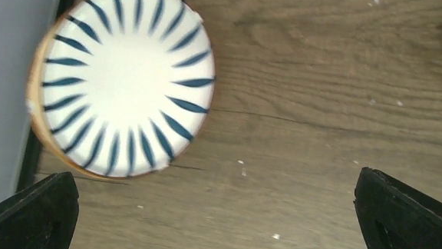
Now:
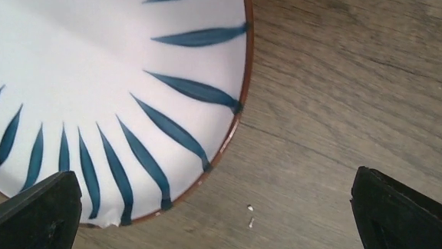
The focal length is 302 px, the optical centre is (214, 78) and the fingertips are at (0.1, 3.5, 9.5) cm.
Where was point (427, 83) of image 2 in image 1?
[304, 66]
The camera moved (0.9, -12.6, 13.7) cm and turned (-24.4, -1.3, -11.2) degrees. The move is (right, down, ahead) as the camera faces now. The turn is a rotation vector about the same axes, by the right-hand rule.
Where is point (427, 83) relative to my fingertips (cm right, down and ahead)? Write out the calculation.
In image 1: (304, 66)
Lens distortion: small
With the camera's turn undone = (304, 66) rotated by (24.4, 1.3, 11.2) degrees = (336, -52)
Parallax in y = -52 − 83 = -135 px
Pixels from centre = -52 − 78 = -130 px
Depth = (focal length × move down − pixels from centre × move ahead) / parallax = (302 × (-12.6) − (-130) × 13.7) / (-135) = (-3805.2 − (-1781)) / (-135) = -2024.2 / (-135) = 15.0 cm
Right of the camera ≈ 10.8 cm
Down from the camera ≈ 0.2 cm
Offset = (right, down, depth) − fingertips = (10.8, 0.2, 15.0) − (0.1, 3.5, 9.5) = (10.7, -3.3, 5.5) cm
Between the fingers? no
